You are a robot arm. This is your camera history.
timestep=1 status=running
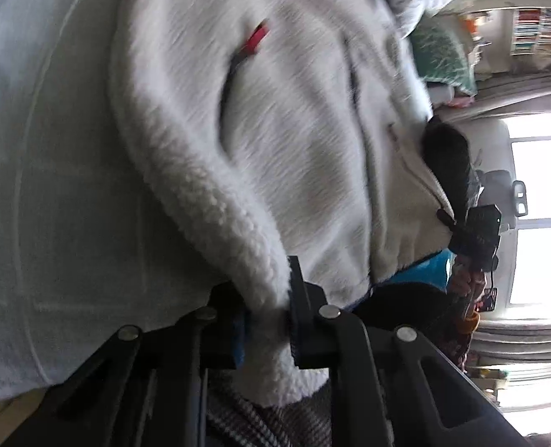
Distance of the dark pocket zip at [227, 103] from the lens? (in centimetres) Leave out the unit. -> 14.7
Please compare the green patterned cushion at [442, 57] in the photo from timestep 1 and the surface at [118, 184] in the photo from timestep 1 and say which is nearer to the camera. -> surface at [118, 184] in the photo from timestep 1
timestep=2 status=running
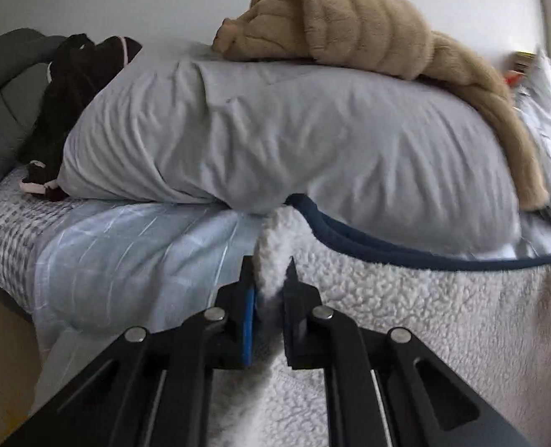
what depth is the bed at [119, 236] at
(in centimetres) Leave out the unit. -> 29.9
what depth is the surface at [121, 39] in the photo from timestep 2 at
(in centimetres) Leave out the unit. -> 60.1
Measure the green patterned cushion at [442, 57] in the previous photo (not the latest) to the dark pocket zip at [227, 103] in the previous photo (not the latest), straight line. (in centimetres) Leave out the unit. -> 99.1
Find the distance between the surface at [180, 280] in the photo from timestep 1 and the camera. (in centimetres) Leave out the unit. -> 13.4
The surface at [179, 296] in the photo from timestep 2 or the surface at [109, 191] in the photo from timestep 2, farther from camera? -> surface at [109, 191] in the photo from timestep 2
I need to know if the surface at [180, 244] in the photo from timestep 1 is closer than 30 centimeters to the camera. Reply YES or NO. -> YES
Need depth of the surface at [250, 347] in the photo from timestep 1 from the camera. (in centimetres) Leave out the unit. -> 9.6
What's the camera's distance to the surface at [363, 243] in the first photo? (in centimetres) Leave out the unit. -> 27.8
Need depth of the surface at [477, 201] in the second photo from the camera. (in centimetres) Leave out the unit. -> 27.7
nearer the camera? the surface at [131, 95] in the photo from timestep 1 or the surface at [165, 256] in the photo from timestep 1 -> surface at [131, 95] in the photo from timestep 1
